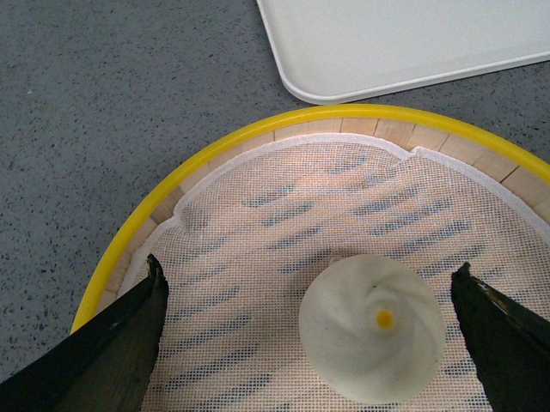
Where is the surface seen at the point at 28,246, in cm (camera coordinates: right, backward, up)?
(-15.3, -21.2, -2.2)

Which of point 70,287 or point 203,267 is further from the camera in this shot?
point 70,287

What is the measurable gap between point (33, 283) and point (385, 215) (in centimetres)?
20.6

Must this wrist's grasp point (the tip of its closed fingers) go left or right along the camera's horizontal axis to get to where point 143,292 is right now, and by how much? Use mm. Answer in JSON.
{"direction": "left", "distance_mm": 41}

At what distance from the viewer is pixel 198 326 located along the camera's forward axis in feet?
0.518

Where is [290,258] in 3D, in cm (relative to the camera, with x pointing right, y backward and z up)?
(0.8, -17.1, -2.4)

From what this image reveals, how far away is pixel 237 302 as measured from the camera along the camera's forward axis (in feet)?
0.531

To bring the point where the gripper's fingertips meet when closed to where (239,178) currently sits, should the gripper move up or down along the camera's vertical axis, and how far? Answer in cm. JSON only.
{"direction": "up", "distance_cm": 3.8}

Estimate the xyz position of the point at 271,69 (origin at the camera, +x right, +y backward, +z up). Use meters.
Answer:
(-0.003, -0.260, 0.108)

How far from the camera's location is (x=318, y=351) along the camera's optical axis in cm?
12.8

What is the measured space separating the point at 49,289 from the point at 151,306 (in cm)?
15.3

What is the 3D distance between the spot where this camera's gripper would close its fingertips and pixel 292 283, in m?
0.065

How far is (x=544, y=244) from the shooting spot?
159mm

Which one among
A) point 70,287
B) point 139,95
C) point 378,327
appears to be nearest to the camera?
point 378,327

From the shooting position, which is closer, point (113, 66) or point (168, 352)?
point (168, 352)

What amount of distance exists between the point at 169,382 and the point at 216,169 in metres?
0.097

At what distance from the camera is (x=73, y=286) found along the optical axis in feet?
0.654

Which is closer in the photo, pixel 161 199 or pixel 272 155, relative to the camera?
pixel 161 199

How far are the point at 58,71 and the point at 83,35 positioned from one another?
45mm

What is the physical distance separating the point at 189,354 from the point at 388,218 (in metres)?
0.117

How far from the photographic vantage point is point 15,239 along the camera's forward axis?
0.214 metres

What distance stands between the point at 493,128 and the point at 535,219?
3.33 inches

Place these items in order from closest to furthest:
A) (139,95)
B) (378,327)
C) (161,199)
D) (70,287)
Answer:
(378,327)
(161,199)
(70,287)
(139,95)

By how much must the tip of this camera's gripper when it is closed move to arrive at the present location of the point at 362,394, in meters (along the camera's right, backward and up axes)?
(0.022, -0.017, -0.042)

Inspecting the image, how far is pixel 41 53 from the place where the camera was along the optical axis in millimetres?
290

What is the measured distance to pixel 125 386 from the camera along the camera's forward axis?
3.03 inches

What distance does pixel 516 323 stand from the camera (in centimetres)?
7.5
